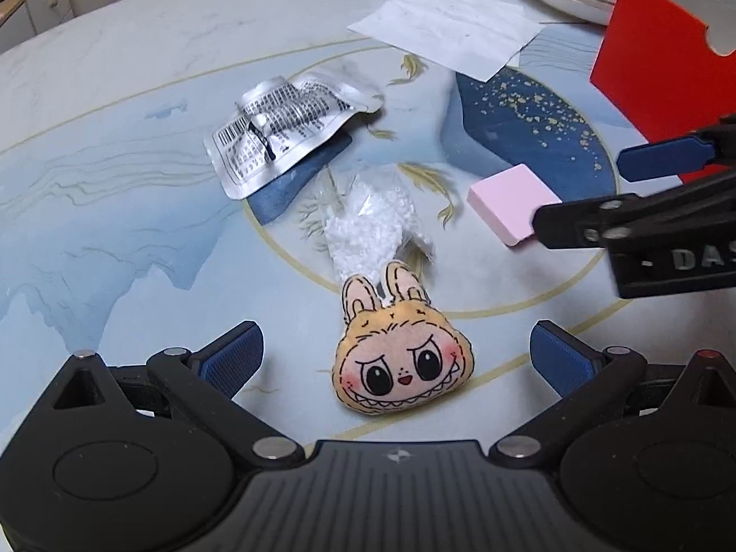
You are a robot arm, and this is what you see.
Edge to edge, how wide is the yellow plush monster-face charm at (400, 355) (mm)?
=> Best guess: 44 mm.
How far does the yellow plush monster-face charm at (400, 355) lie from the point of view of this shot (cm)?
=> Somewhere near 14.2 cm.
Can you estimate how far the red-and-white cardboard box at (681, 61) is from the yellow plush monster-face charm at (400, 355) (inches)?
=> Around 10.7 in.
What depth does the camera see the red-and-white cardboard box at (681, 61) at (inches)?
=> 9.0 in or so.
